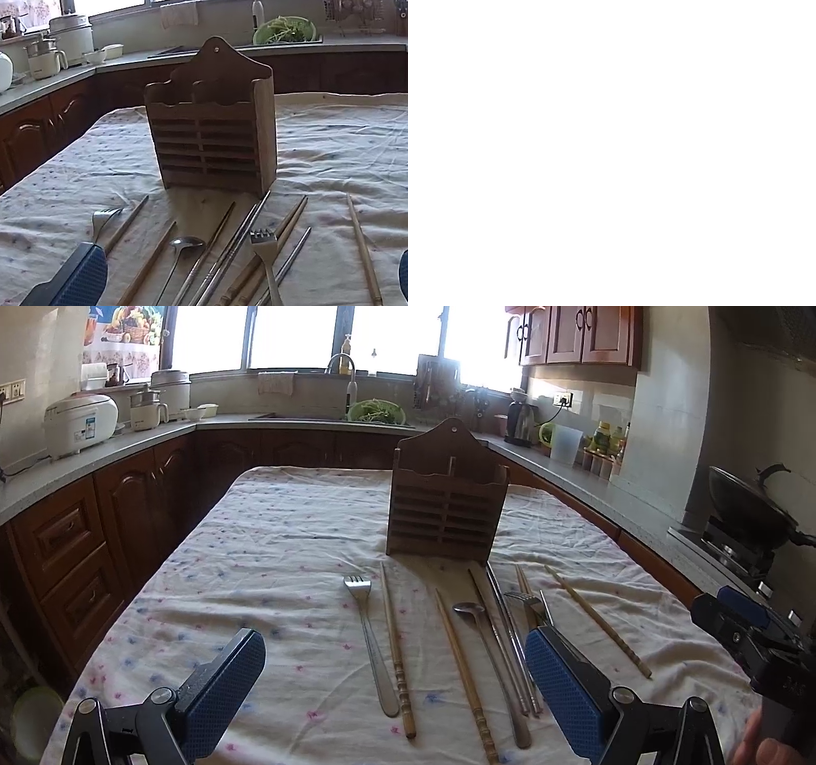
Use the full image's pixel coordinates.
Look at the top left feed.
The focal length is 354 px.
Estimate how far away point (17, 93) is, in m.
1.227
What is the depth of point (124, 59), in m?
1.750
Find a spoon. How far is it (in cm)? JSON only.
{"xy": [158, 301], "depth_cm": 26.8}
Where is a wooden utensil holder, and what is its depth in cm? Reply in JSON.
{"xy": [215, 128], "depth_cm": 40.3}
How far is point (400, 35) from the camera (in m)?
1.584
